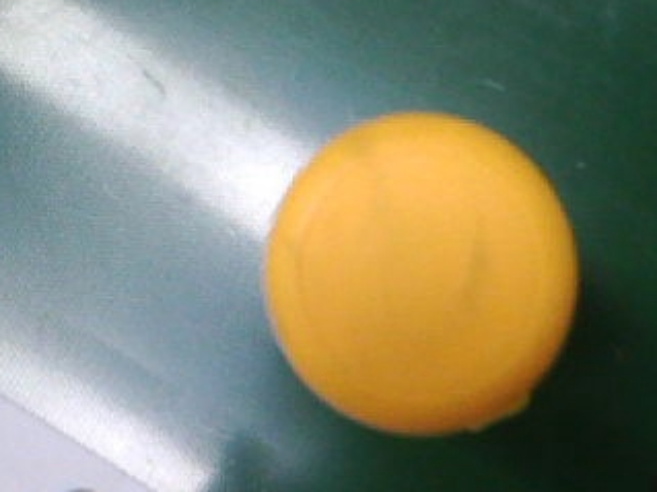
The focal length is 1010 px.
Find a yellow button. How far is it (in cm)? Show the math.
Position in the image: (421, 248)
Endpoints: (422, 114), (422, 433)
Span in pixels = 433 - 114 = 319 px
Real span ≈ 4.0 cm
Distance from the camera = focal length × real span / span in pixels = 1010 × 4.0 / 319 = 12.7 cm
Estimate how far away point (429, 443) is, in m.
0.19
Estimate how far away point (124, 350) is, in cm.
19.6
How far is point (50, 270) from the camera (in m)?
0.20
